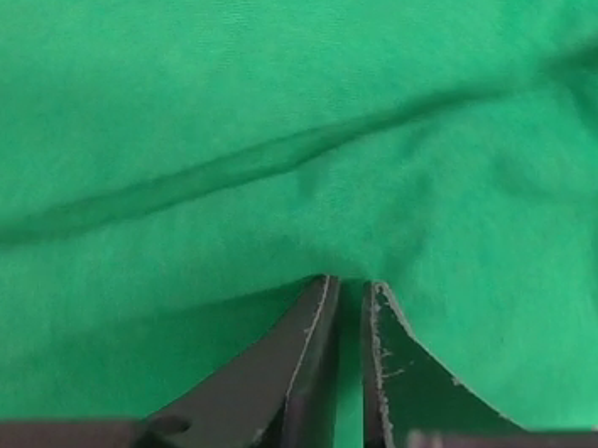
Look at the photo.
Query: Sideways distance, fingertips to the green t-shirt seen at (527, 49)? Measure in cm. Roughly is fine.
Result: Right 4 cm.
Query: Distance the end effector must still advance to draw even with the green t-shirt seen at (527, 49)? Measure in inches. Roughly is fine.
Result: Roughly 2 in.
